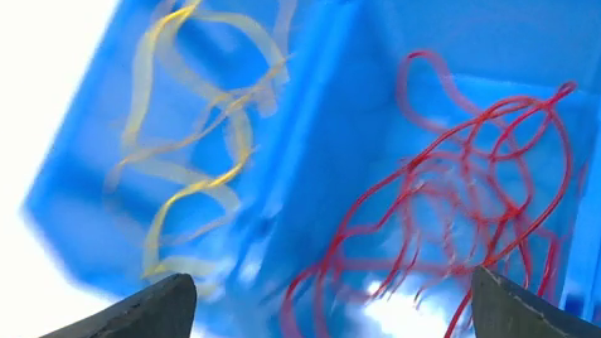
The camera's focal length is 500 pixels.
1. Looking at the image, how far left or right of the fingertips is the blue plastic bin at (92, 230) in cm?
Left by 16.3 cm
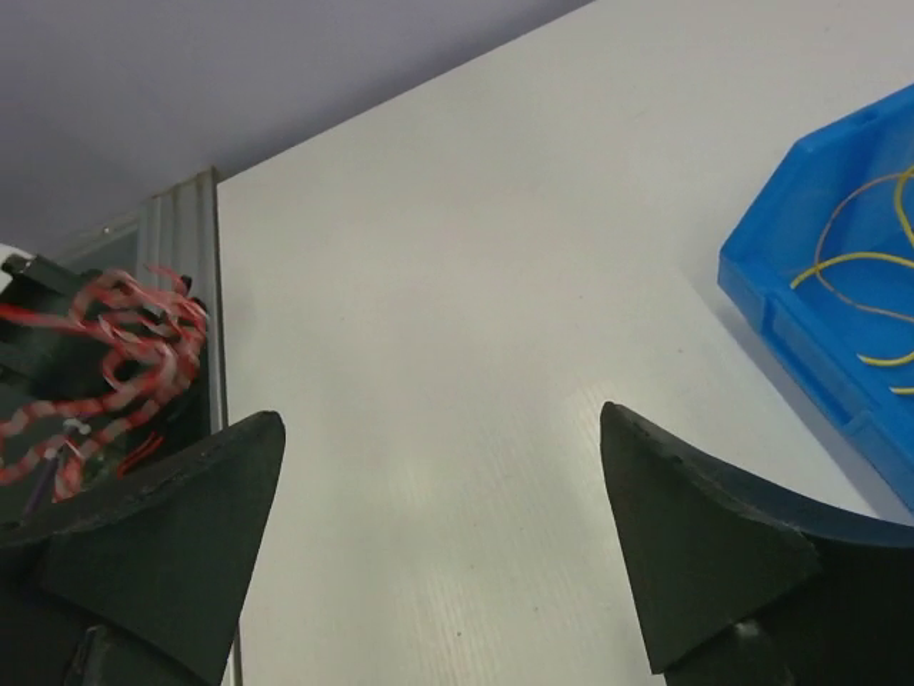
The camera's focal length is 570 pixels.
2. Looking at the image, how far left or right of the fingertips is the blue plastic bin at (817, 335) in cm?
Right by 17.9 cm
